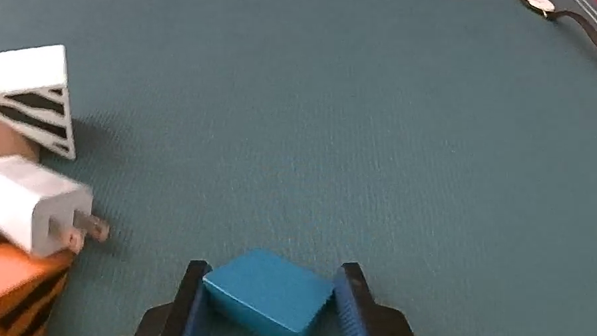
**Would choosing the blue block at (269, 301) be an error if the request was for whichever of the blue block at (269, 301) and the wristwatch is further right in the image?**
yes

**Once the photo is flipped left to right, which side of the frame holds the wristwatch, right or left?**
left

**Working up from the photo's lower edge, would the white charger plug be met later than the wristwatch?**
no

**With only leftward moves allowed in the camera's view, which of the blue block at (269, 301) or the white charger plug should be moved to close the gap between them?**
the blue block

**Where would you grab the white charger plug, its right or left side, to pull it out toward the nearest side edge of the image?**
left

